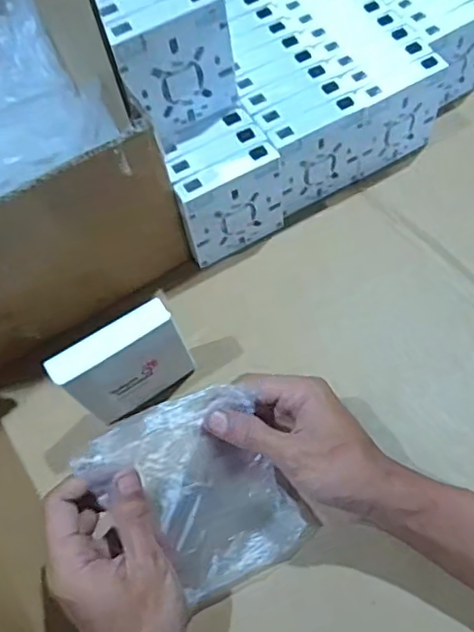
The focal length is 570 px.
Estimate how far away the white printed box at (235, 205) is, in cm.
47.1
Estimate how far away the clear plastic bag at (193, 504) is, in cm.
37.4
